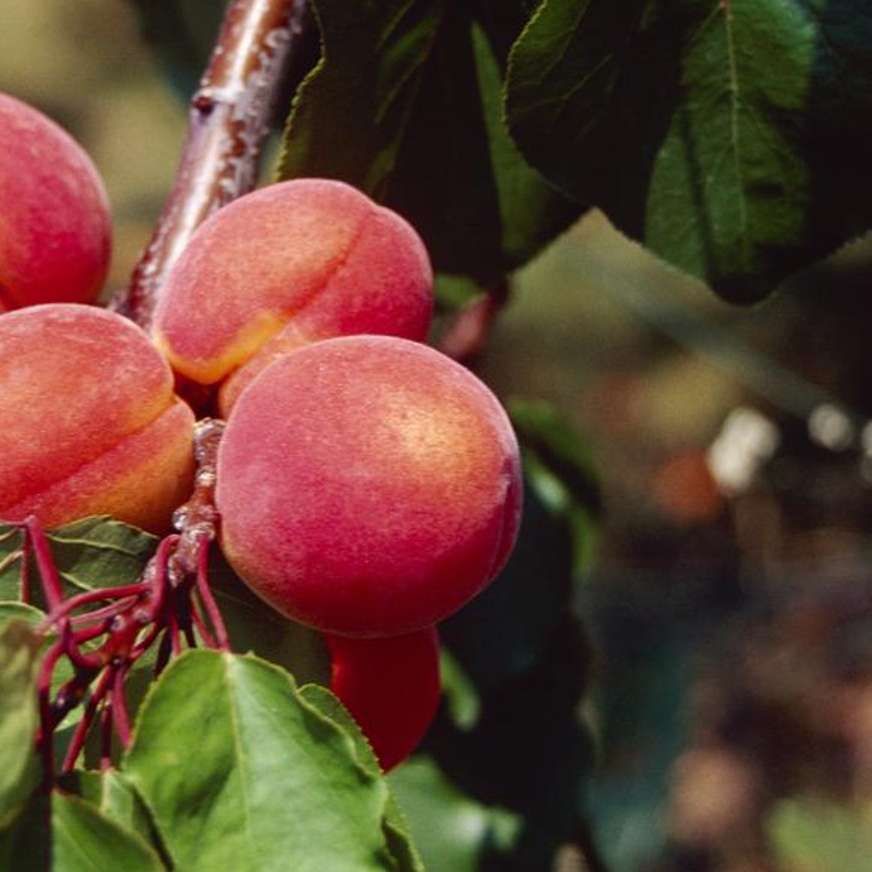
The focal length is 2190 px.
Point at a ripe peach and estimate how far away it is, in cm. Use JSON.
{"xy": [366, 485], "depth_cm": 35.5}
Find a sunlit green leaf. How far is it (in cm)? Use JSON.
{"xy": [260, 818], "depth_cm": 33.8}
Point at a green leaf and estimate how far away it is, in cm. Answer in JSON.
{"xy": [426, 47], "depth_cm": 43.6}
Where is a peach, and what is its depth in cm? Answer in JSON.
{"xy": [47, 423], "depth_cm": 37.0}
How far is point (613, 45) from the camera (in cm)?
40.5
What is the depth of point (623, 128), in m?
0.413
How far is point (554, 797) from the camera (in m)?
0.535
